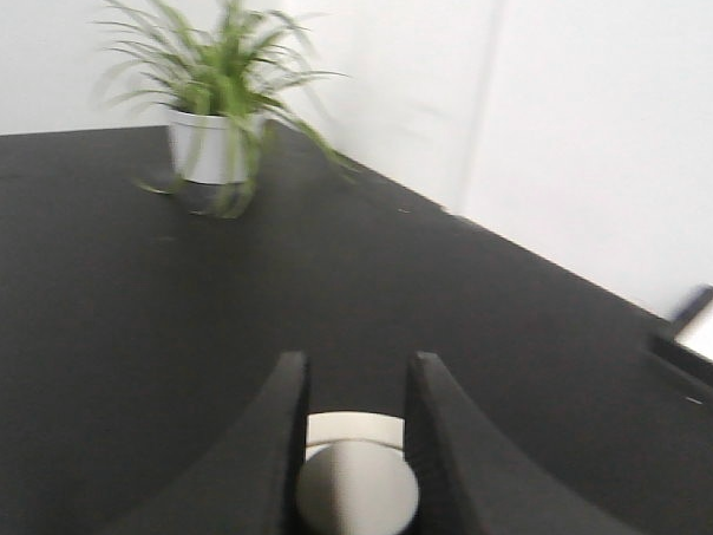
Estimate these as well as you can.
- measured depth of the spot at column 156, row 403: 541 mm
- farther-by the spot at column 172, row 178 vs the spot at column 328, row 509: 986 mm
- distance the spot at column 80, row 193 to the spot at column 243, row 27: 388 mm
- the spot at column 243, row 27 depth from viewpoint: 909 mm
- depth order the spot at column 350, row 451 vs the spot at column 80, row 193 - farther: the spot at column 80, row 193
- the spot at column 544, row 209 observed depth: 883 mm
